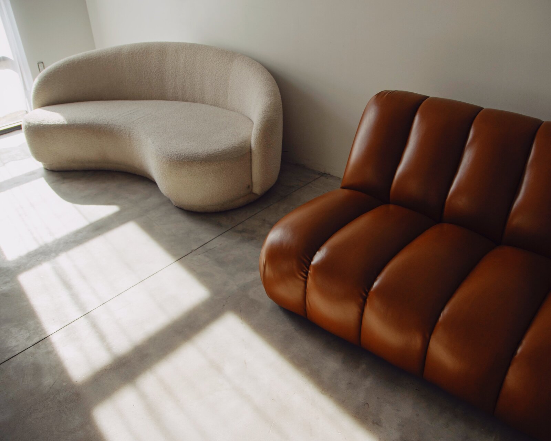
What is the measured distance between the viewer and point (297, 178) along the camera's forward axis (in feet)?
9.59

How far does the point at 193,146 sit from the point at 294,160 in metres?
0.90

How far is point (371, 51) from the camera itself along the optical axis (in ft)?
7.98

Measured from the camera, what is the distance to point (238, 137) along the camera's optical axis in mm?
2527

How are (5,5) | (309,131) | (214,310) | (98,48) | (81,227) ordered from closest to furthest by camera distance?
(214,310) < (81,227) < (309,131) < (5,5) < (98,48)

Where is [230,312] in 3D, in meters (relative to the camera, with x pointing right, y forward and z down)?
(-0.19, 1.88, 0.39)

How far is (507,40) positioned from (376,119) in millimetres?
698

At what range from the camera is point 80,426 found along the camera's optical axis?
145cm

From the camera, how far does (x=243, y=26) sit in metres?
2.97

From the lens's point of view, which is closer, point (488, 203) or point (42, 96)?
point (488, 203)

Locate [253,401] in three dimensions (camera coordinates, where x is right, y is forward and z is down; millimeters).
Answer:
(-75, 1520, 625)

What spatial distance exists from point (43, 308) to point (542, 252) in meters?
2.03

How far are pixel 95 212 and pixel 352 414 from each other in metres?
1.85

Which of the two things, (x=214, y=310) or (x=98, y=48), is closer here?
(x=214, y=310)

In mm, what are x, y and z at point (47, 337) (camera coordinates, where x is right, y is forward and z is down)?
(-922, 1781, 471)

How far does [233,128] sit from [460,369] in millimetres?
1857

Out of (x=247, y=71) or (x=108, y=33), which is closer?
(x=247, y=71)

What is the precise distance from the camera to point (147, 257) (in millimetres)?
2211

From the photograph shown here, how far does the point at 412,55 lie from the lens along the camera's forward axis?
7.53 feet

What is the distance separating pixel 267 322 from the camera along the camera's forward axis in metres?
1.83

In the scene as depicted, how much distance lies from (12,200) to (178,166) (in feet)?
3.79

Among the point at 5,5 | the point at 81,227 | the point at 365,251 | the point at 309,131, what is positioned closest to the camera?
the point at 365,251

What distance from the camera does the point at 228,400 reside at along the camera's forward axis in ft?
5.01
